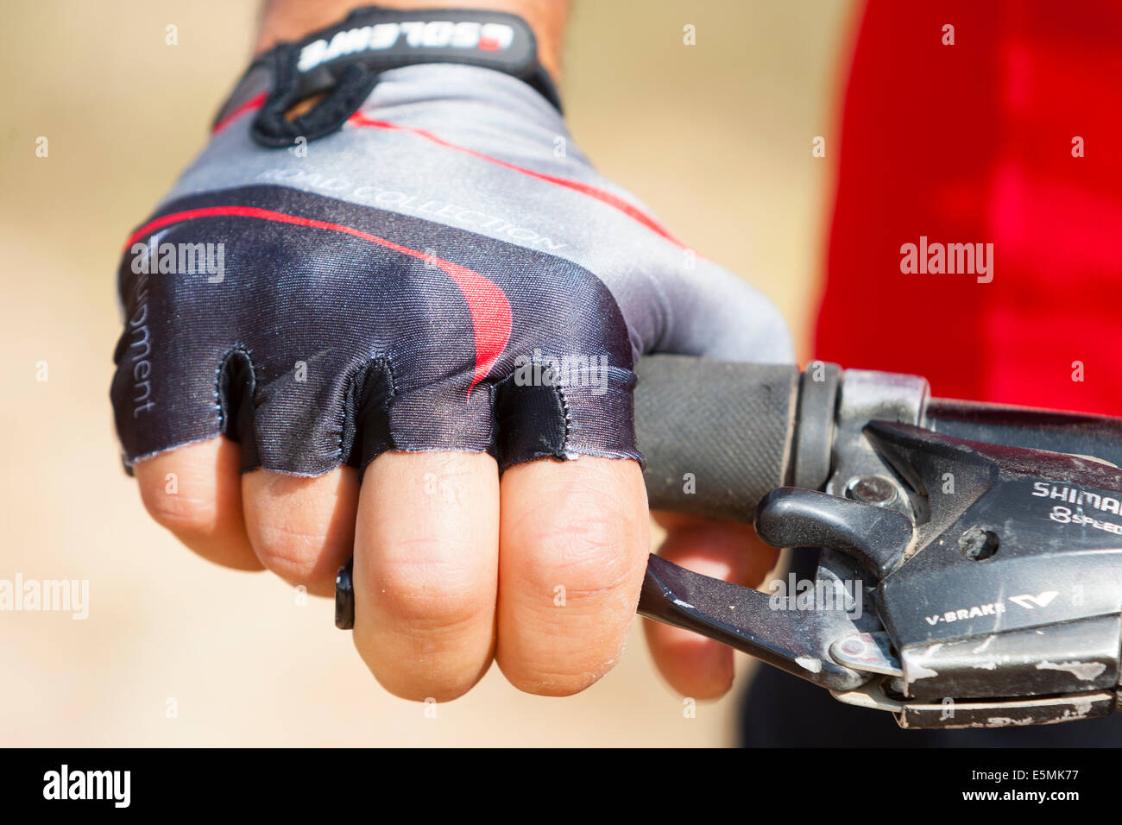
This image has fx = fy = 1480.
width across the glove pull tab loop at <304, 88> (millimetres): 15
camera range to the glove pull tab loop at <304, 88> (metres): 0.234
